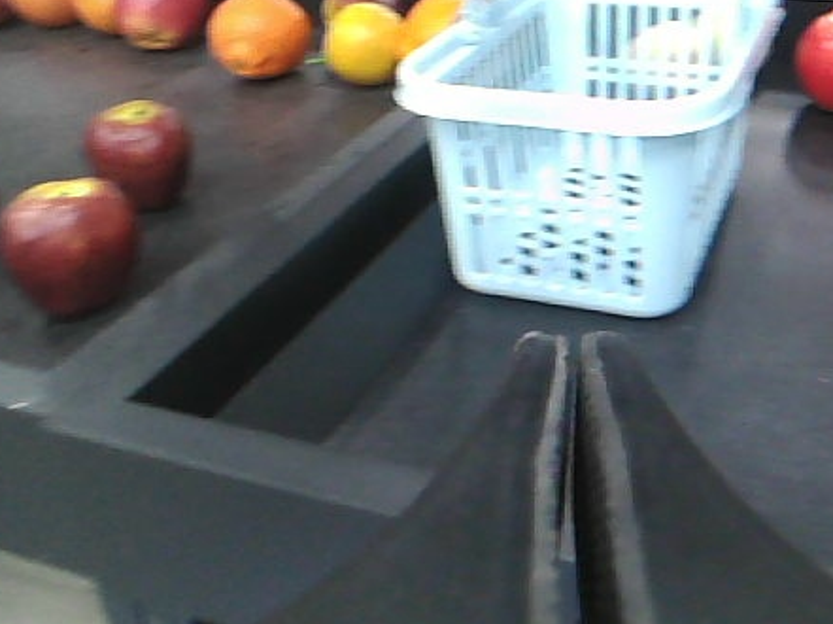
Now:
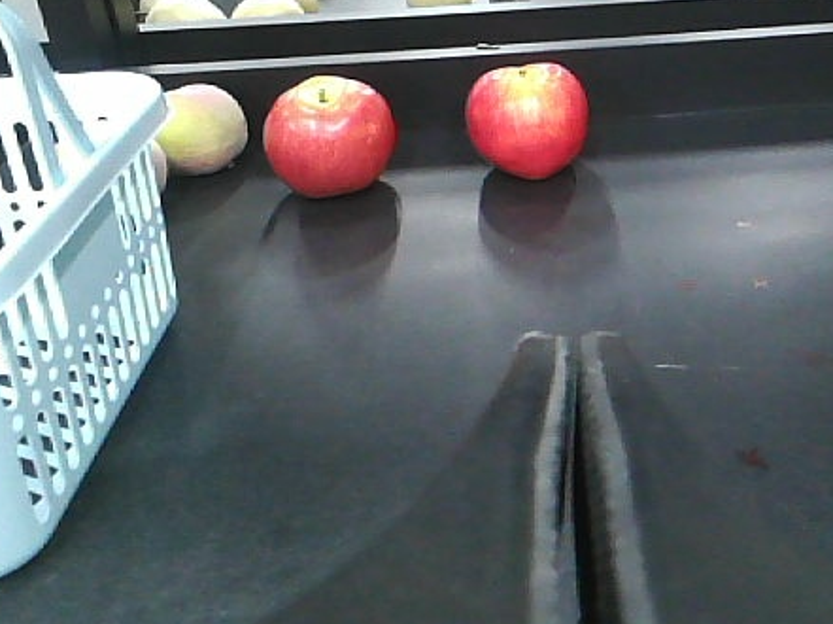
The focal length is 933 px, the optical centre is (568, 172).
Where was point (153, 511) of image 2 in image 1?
[753, 304]
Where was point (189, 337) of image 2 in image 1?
[748, 195]
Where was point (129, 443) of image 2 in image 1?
[721, 256]
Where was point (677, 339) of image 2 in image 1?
out of view
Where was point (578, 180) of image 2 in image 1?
out of view
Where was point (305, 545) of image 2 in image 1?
out of view
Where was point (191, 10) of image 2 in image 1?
out of view
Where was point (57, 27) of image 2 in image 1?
out of view
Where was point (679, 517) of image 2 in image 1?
on the gripper
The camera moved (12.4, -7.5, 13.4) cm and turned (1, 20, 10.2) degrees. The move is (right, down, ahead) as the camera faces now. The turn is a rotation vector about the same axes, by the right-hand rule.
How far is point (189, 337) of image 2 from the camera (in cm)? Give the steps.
In image 1: (748, 195)
Lens distortion: small
With the camera's turn undone = (748, 195) rotated by (-1, -20, -10.2) degrees = (423, 208)
Shift in x = 423 - 189 = 234 px
Pixels from centre = 423 - 568 = -145 px
Depth = (focal length × move right - pixels from centre × move ahead) / shift = (933 × 12.4 - (-145) × 13.4) / 234 = (11569.2 - (-1943)) / 234 = 13512.2 / 234 = 57.7 cm
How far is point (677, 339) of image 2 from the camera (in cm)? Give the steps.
In image 1: out of view, so can't triangulate
Depth ≈ 56.4 cm
